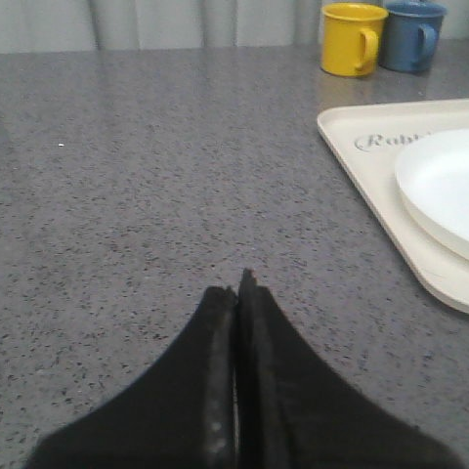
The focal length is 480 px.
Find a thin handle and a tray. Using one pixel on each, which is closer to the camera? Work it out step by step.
Thin handle: at (369, 36), depth ~ 53.7 cm
Tray: at (365, 136), depth ~ 44.2 cm
Depths: 44.2 < 53.7
Answer: tray
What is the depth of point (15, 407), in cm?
21.6
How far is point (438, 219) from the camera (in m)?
0.328
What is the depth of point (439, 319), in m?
0.260
